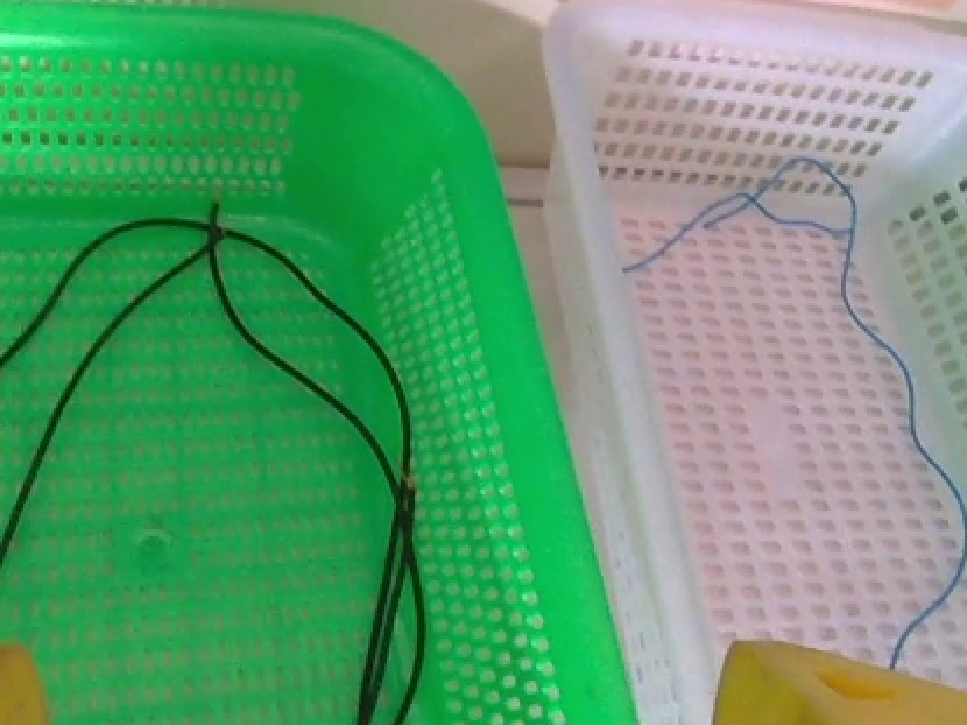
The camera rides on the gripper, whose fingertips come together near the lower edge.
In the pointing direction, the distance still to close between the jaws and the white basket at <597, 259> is 24.5 cm.
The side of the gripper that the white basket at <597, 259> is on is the right.
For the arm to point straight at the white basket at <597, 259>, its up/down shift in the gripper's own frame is 4.2 cm down.
